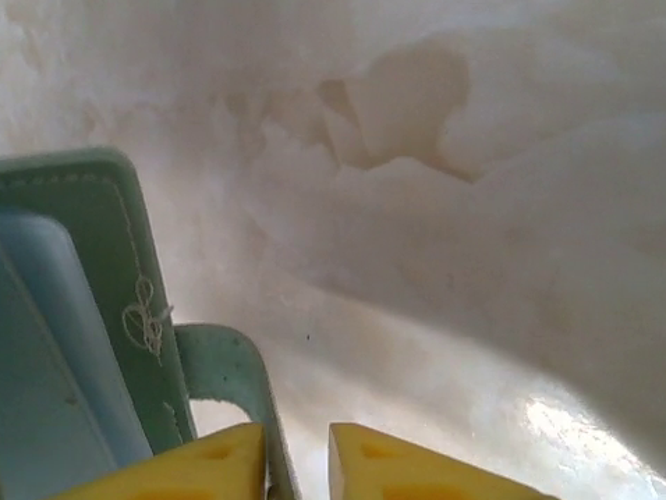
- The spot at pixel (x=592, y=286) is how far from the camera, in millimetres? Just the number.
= 98
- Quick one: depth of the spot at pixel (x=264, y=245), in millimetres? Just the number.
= 155
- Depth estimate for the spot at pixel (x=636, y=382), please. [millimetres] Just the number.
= 96
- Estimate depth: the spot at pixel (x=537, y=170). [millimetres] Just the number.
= 101
